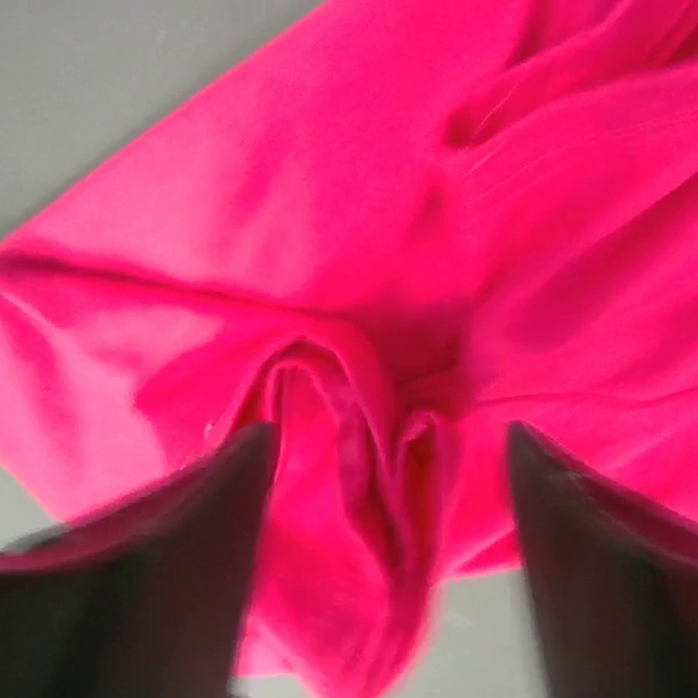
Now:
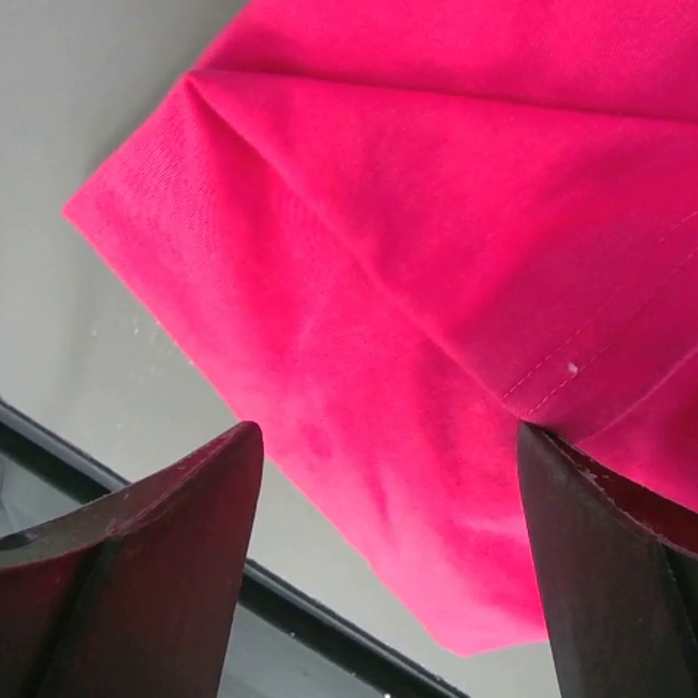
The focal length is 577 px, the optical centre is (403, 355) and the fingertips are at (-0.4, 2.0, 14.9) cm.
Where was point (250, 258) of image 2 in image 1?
[37, 388]
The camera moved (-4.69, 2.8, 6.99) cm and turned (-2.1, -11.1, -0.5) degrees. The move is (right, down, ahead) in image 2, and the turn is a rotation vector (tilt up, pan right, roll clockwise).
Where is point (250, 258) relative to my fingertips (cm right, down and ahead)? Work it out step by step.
Same point in image 1: (37, 388)
Lens distortion: small
With the camera's turn undone = (37, 388) rotated by (2.1, 11.1, 0.5) degrees = (178, 362)
Shift in y = 362 - 258 = 104 px
Pixels from centre = 362 - 355 = 7 px
Depth = (focal length * move down - pixels from centre * move ahead) / shift = (577 * 2.8 - 7 * 6.99) / 104 = (1615.6 - 48.93) / 104 = 1566.67 / 104 = 15.1 cm
Right of the camera = (x - centre x) * depth / focal length = (250 - 403) * 15.1 / 577 = -4.0 cm
Down from the camera = (y - centre y) * depth / focal length = (258 - 355) * 15.1 / 577 = -2.5 cm
From the fingertips = (right, down, depth) - fingertips = (-4.0, -2.5, 15.1) - (-0.4, 2.0, 14.9) = (-3.6, -4.5, 0.2) cm
Between the fingers? no
